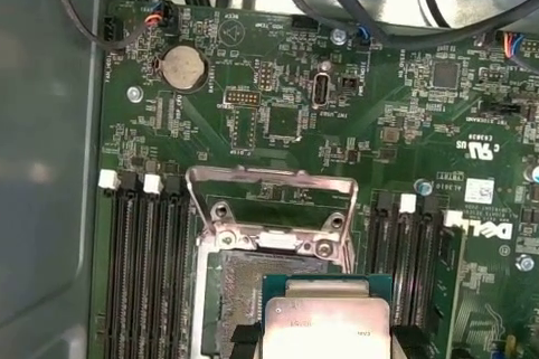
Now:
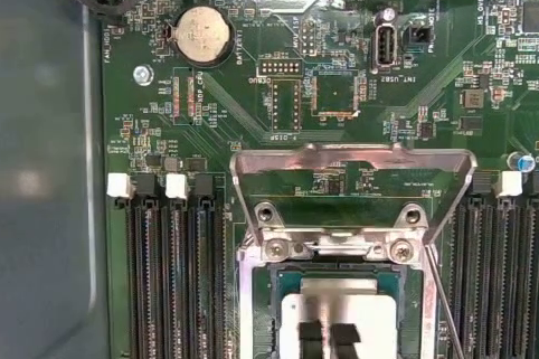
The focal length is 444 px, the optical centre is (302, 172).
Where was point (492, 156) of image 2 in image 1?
[403, 180]
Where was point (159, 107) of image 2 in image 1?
[145, 120]
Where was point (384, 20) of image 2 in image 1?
[321, 70]
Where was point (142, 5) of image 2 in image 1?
[138, 39]
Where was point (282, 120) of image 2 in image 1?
[240, 138]
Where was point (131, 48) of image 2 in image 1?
[127, 72]
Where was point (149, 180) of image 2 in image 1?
[131, 177]
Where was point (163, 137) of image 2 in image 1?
[147, 143]
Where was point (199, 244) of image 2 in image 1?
[167, 230]
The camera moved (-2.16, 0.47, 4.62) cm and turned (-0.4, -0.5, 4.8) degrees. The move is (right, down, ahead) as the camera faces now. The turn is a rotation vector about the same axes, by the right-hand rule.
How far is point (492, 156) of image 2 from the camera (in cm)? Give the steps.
Match in image 1: (403, 180)
Lens distortion: small
Without the rotation = (403, 180) rotated by (0.4, 0.5, -4.8) degrees = (407, 168)
Shift in x = 407 - 492 = -85 px
Pixels from centre = 407 - 302 = 105 px
Depth = (focal length · move right - pixels from centre · move ahead) / shift = (444 · (-2.16) - 105 · 4.62) / (-85) = (-959.04 - 485.1) / (-85) = -1444.14 / (-85) = 17.0 cm
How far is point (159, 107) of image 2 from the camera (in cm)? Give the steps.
Match in image 1: (145, 120)
Lens distortion: small
Without the rotation = (145, 120) rotated by (0.4, 0.5, -4.8) degrees = (145, 130)
Shift in y = 130 - 107 = 23 px
Pixels from centre = 130 - 172 = -42 px
Depth = (focal length · move down - pixels from centre · move ahead) / shift = (444 · 0.47 - (-42) · 4.62) / 23 = (208.68 - (-194.04)) / 23 = 402.72 / 23 = 17.5 cm
